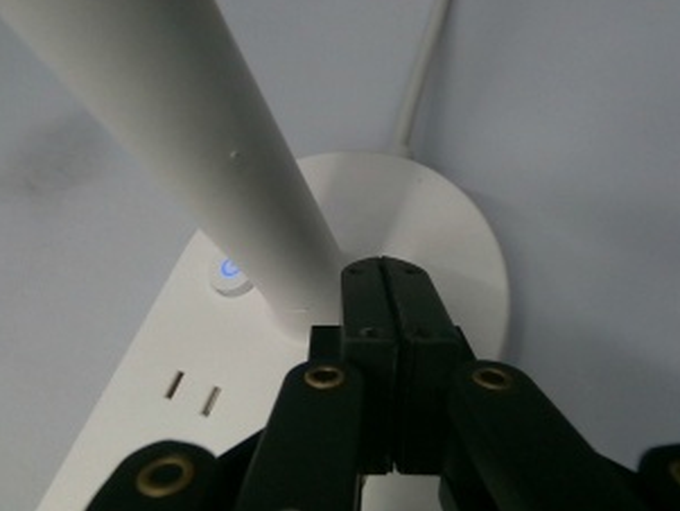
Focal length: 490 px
Looking at this photo, what's the depth of the point at column 450, row 139? Roughly is fine.
Answer: 0.18 m
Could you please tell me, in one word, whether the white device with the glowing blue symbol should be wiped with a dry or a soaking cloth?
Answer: Dry
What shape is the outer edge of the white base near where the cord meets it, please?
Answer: Rounded, like a disc
which is nearer, the point at column 297, row 247 or the lamp @ column 224, row 193
Answer: the lamp @ column 224, row 193
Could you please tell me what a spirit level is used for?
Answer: It is used to check whether a surface is perfectly horizontal or vertical.
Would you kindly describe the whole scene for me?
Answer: A black gripper with its jaws together is in front of a white device that looks like a lamp, with a thick post rising from its base. The base has a button with a blue light and two narrow slots, and a pale cord runs away behind it. Everything rests on a plain, pale bluish-grey surface.
